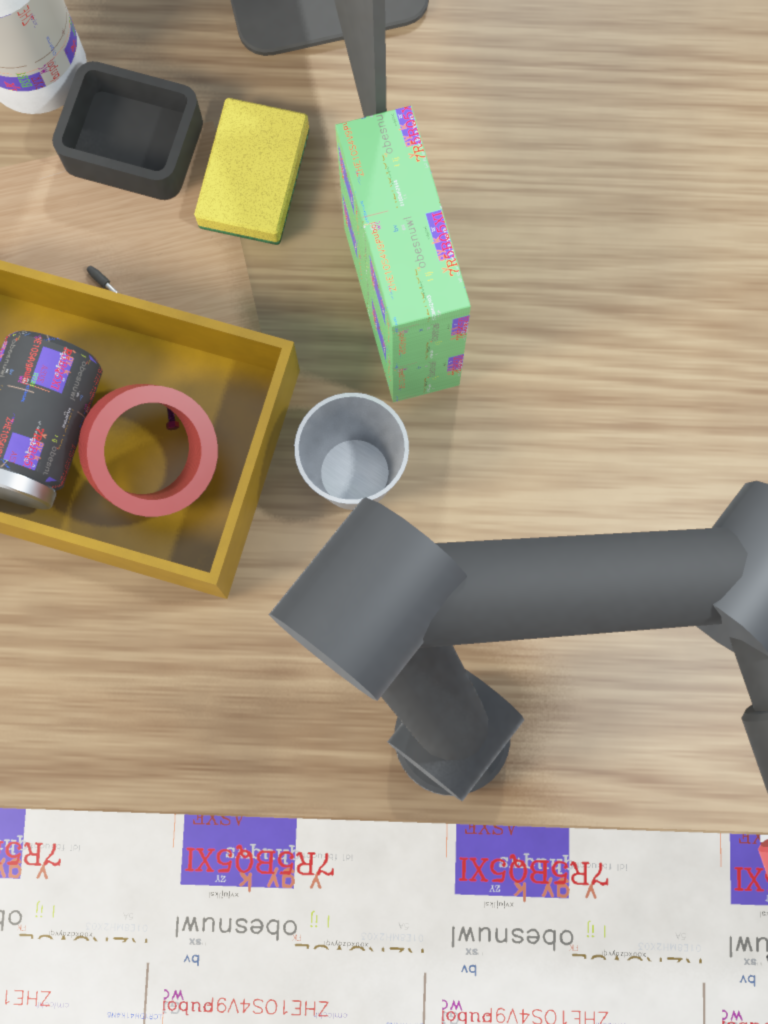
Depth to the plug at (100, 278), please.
About 1.24 metres.
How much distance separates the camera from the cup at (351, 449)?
About 1.21 metres.
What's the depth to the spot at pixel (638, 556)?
About 0.76 metres.
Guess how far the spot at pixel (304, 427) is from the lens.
About 1.13 metres.
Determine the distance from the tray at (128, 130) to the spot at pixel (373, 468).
About 0.37 metres.
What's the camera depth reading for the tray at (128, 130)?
About 1.27 metres.
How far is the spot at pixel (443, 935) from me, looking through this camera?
About 1.77 metres.
